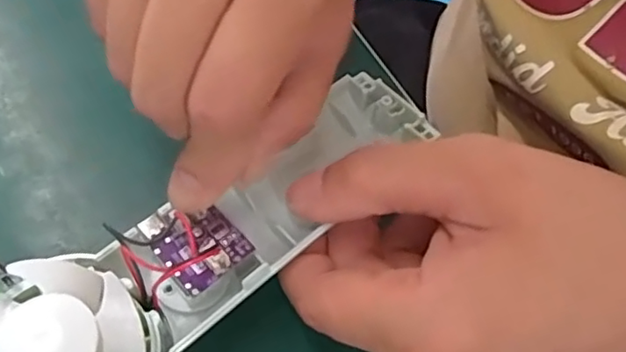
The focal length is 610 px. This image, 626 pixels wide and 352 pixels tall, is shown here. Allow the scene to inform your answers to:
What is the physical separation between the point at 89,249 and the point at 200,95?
9.6cm

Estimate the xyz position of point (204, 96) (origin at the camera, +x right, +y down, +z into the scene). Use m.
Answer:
(-0.029, -0.020, 0.158)

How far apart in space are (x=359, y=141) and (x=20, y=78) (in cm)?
14.2

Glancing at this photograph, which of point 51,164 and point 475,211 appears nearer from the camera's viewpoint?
point 475,211

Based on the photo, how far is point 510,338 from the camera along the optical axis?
0.498ft

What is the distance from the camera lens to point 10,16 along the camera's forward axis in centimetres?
26.5

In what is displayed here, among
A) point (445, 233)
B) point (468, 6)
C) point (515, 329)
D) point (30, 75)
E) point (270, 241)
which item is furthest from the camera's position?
point (468, 6)

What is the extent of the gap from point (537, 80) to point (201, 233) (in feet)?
0.48

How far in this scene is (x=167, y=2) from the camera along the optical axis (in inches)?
5.98

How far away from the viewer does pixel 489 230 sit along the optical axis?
0.17 meters

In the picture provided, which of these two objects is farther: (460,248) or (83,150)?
(83,150)

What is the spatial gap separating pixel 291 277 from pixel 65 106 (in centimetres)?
12.3

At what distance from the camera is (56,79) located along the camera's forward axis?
0.25 m

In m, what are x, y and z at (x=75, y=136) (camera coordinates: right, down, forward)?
(-0.094, -0.015, 0.237)

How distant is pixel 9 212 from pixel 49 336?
8.8cm

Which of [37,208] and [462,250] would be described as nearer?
[462,250]

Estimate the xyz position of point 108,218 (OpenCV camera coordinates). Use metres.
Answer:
(-0.077, 0.016, 0.226)

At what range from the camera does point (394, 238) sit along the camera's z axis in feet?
0.68

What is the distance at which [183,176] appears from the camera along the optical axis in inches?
7.17

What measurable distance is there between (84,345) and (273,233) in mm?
72

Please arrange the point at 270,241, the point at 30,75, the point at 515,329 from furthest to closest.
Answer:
the point at 30,75 → the point at 270,241 → the point at 515,329

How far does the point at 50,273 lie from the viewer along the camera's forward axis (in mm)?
166

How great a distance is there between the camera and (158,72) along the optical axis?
15.9cm
